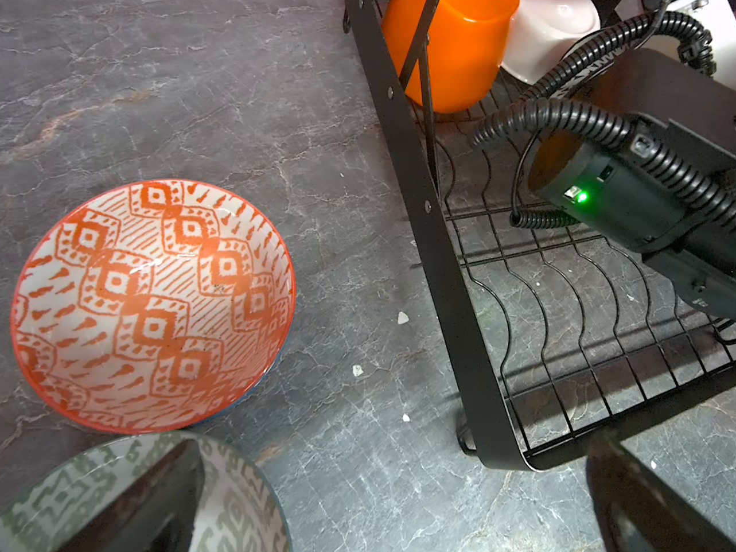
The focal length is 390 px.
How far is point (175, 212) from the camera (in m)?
0.219
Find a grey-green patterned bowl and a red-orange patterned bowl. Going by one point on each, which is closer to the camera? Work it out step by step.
Grey-green patterned bowl: at (30, 522), depth ≈ 14.8 cm
Red-orange patterned bowl: at (156, 295), depth ≈ 22.4 cm
Depths: 14.8 < 22.4
Closer: grey-green patterned bowl
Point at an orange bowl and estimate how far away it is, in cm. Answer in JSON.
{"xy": [477, 6], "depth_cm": 29.2}
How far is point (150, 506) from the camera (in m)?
0.075
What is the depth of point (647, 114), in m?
0.139
